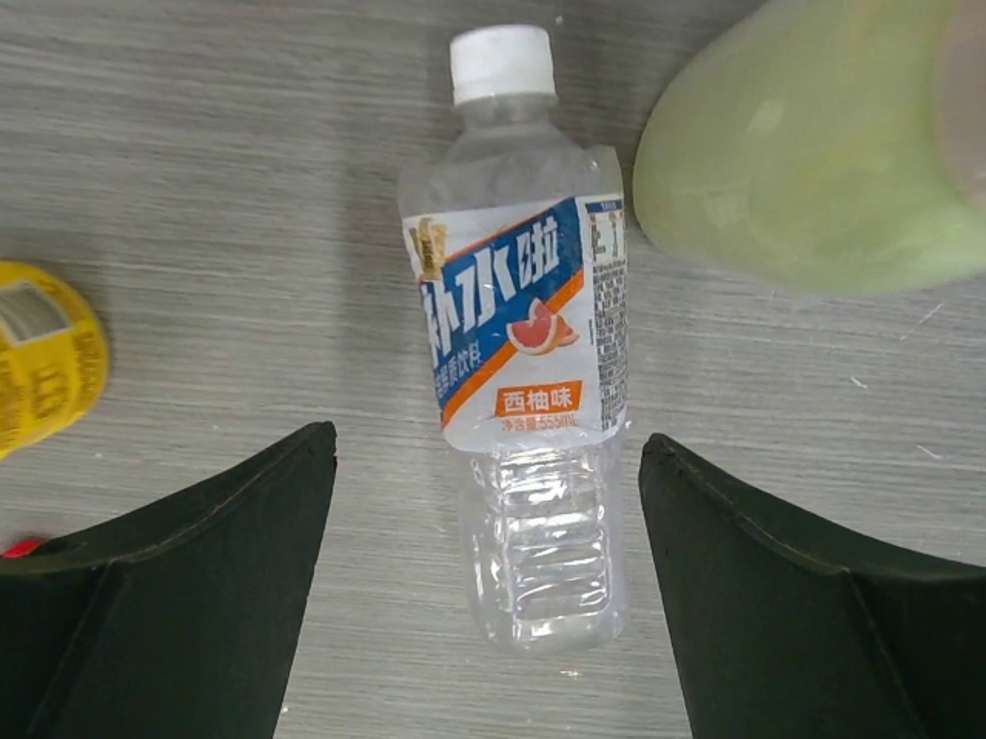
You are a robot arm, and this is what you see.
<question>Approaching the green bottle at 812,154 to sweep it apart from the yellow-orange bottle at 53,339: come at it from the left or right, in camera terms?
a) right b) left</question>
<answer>b</answer>
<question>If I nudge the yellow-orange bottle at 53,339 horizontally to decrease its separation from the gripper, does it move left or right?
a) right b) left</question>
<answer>a</answer>
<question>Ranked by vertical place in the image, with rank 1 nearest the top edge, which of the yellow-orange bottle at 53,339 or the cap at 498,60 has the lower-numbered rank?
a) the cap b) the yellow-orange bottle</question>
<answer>a</answer>
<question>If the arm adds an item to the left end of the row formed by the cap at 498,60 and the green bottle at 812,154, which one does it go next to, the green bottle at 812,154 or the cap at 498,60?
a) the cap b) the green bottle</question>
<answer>a</answer>
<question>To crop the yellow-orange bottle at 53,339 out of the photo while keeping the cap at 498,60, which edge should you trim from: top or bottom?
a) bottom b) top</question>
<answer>a</answer>
